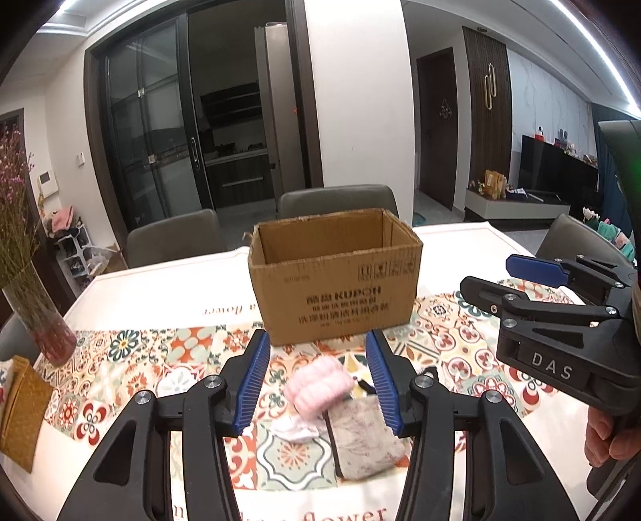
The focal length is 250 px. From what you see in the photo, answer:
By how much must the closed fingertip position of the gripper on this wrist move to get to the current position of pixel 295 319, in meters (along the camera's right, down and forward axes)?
(-0.031, 0.031, 0.213)

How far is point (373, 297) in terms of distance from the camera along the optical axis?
33.7 cm

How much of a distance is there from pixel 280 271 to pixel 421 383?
0.24 meters

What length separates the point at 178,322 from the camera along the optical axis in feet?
1.45

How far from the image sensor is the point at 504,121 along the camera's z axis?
1745 mm

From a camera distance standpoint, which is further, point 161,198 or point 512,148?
point 512,148

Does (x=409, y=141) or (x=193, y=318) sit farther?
(x=409, y=141)

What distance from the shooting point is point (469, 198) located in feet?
7.22

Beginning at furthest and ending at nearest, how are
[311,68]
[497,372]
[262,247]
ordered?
1. [311,68]
2. [262,247]
3. [497,372]

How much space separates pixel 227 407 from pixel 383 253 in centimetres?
26.9

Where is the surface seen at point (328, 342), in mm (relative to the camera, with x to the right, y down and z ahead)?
(17, 110, 379)

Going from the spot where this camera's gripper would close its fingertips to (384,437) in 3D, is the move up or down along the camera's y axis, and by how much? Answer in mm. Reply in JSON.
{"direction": "down", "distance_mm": 146}

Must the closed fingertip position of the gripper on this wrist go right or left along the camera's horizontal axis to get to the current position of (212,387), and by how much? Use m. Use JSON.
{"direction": "left", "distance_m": 0.032}

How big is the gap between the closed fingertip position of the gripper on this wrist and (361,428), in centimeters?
18.9

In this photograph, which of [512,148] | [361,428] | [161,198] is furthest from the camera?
[512,148]

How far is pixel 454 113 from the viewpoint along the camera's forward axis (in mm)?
2093

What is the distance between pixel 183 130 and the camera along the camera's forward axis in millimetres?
1185

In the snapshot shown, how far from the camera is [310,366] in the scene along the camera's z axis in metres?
0.26

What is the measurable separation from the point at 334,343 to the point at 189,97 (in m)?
1.57

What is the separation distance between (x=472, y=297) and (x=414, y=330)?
26.3 centimetres

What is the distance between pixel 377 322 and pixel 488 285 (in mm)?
260

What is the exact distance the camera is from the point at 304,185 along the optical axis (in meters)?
1.56

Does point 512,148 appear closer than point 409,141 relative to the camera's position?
No

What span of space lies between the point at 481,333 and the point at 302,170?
1445 millimetres

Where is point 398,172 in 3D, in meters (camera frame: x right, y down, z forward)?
(0.498, -0.623, 1.384)

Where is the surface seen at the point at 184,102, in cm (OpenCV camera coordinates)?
(-80.7, -102.8, 106.5)

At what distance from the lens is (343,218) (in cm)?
42.2
